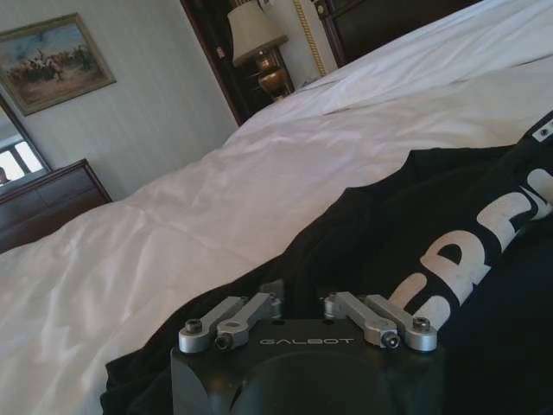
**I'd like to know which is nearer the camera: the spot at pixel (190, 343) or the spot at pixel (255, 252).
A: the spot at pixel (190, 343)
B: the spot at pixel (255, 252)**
A: the spot at pixel (190, 343)

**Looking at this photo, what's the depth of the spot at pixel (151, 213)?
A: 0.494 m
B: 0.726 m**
B: 0.726 m

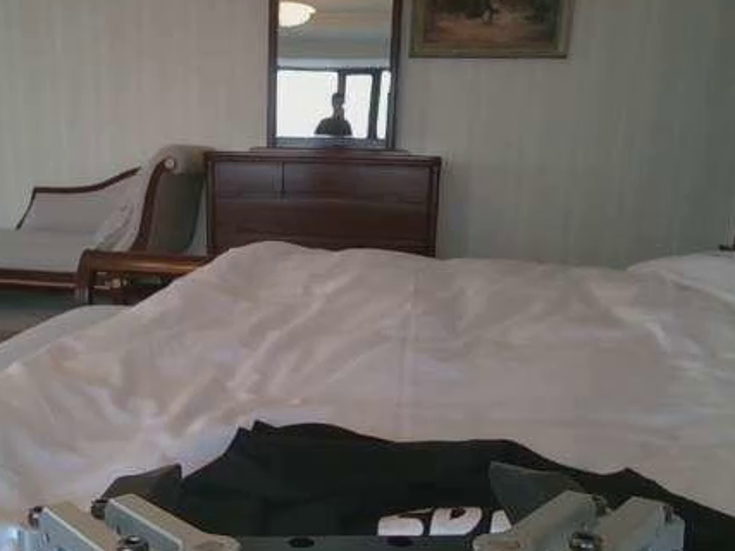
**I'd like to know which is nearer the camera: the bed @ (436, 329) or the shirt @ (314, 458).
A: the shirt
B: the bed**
A: the shirt

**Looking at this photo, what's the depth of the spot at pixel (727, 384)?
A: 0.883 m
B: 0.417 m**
A: 0.883 m

